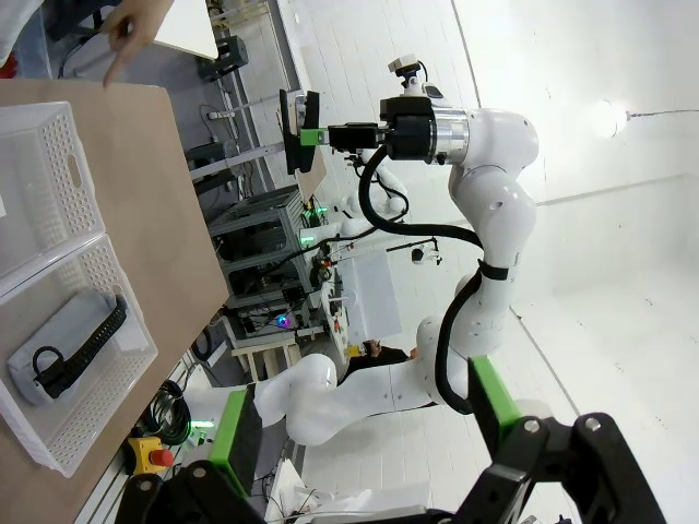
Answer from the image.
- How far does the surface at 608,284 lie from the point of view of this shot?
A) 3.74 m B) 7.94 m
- A) 3.74 m
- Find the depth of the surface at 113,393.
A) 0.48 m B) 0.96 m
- A) 0.48 m
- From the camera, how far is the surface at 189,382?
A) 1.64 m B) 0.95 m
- B) 0.95 m
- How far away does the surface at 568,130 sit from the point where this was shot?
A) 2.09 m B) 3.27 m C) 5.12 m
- B) 3.27 m
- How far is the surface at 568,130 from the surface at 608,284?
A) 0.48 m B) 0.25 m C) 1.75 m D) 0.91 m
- C) 1.75 m
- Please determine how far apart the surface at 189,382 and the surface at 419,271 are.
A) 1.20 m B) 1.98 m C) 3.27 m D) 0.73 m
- C) 3.27 m
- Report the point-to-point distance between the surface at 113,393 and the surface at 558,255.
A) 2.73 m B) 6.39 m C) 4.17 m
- C) 4.17 m
